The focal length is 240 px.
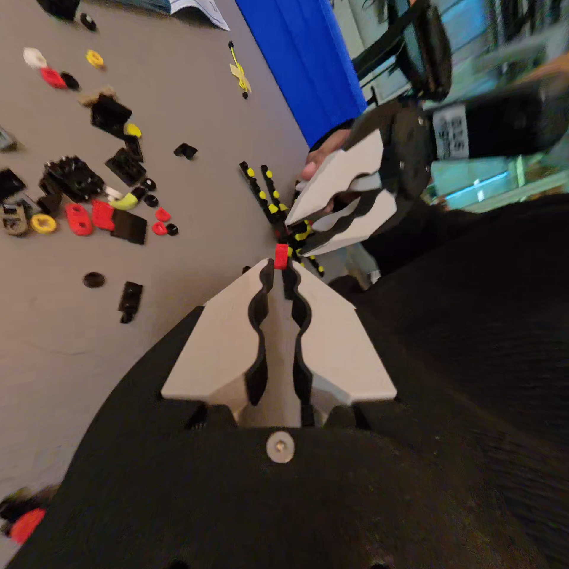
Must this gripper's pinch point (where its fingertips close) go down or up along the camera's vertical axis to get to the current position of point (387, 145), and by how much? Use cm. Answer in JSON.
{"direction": "up", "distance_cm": 9.7}

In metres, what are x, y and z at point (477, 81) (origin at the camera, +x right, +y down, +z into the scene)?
(3.497, -3.680, 4.331)

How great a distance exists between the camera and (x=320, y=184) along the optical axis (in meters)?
0.165

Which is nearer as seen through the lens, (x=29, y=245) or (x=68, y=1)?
(x=29, y=245)

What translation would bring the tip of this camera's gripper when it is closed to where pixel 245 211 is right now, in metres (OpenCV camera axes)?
(-0.038, -0.057, 0.080)

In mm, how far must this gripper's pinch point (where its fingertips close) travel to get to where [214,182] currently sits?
111

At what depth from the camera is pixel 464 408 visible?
0.177m

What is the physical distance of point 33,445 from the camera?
0.287ft

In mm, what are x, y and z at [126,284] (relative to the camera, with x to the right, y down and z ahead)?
(-83, 0, 125)

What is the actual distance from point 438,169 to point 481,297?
229.36 inches

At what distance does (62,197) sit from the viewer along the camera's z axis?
0.115m

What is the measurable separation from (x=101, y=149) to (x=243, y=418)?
0.621 feet

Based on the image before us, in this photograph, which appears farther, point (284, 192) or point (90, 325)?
point (284, 192)

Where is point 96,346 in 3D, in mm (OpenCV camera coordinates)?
(-87, 29, 111)

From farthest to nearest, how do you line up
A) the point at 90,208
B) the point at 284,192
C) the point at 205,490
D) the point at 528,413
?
the point at 284,192
the point at 528,413
the point at 90,208
the point at 205,490

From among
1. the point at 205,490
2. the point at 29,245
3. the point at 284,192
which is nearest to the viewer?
the point at 205,490

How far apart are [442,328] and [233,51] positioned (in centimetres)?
41.0

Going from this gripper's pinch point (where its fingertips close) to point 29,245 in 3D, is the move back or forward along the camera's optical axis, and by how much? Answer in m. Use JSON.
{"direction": "back", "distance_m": 0.051}

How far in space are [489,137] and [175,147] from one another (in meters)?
0.230

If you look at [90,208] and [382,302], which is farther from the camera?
[382,302]

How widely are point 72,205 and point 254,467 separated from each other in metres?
0.138

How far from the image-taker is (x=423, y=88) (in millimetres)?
1339

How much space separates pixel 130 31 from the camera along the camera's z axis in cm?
17.7

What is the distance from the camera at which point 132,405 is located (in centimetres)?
6.1

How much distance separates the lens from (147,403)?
2.43 inches

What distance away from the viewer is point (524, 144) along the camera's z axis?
15.5 centimetres

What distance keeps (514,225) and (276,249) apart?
287 millimetres
